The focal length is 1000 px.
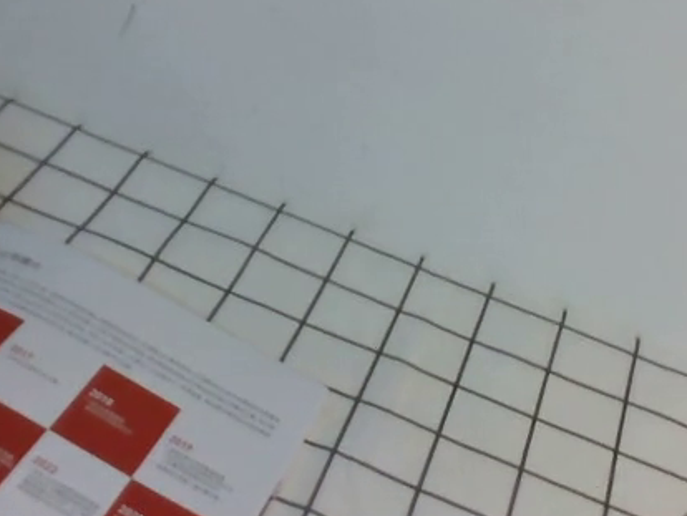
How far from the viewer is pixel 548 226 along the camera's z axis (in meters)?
0.594

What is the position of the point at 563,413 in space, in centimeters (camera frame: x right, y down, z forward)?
(12.6, 9.0, 57.4)

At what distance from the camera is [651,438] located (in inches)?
22.60

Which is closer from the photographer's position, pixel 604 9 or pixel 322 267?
pixel 604 9

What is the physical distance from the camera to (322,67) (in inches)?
22.64

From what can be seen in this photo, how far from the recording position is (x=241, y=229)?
624 millimetres

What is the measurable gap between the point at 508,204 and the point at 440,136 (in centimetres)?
5.8

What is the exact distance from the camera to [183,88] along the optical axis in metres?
0.618

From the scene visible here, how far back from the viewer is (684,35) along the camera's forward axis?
491mm

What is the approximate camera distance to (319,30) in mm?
560

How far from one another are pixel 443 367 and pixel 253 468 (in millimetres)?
136

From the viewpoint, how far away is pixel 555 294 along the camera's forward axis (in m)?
0.627

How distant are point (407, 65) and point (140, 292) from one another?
0.195 meters

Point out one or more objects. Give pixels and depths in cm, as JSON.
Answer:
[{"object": "book", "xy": [70, 428], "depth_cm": 49.5}]

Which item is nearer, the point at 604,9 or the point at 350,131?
the point at 604,9

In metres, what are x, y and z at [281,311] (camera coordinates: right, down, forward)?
(-0.036, 0.031, 0.585)

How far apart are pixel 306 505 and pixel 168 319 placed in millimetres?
136
